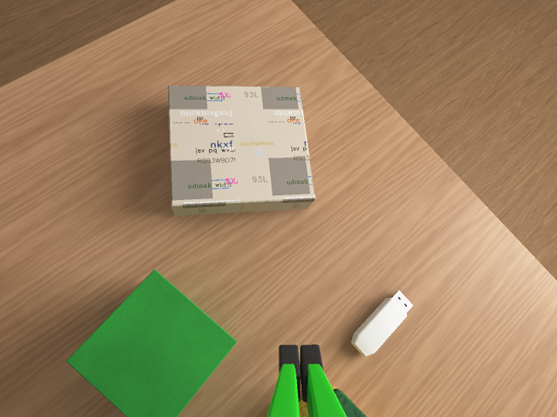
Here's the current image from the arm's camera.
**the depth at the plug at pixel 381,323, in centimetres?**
25.2 centimetres

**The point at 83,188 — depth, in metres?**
0.253 metres

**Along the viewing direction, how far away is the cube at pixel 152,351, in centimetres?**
18.1 centimetres

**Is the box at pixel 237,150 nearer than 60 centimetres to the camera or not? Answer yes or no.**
Yes

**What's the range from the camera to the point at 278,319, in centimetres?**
25.0 centimetres

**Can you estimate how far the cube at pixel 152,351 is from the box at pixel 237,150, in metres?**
0.136 metres

